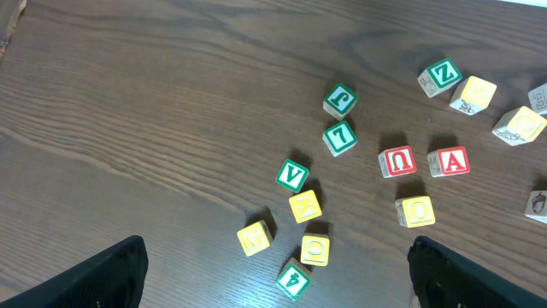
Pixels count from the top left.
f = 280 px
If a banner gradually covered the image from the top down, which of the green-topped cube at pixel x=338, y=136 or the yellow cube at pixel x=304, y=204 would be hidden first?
The green-topped cube.
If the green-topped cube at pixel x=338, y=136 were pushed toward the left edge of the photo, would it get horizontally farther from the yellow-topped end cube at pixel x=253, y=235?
No.
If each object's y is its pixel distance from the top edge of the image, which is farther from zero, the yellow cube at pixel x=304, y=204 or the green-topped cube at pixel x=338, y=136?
The yellow cube.
